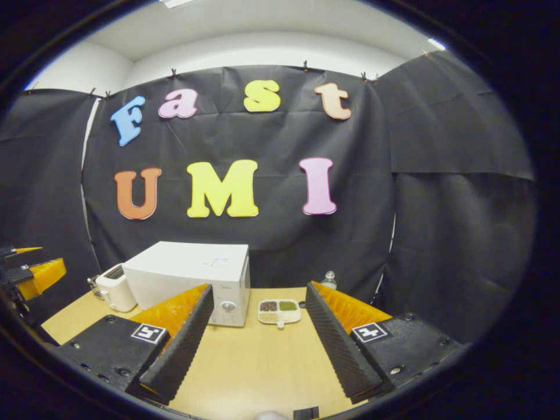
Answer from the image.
From the look of it, pixel (387,121) is eight hundred thirty-six millimetres from the camera.
Pixel (250,222) has a depth from the camera of eight hundred eighty-four millimetres.
From where the picture was taken, pixel (308,238) is about nine hundred eight millimetres away.
From the viewpoint of this photo, pixel (247,127) is eight hundred thirty-two millimetres away.
Relative to the camera, pixel (298,137) sits at a depth of eight hundred fifty-three millimetres.
Pixel (353,199) lies at roughly nine hundred millimetres from the camera.
The distance from the camera to pixel (396,261) comes out to eight hundred fifty-eight millimetres.
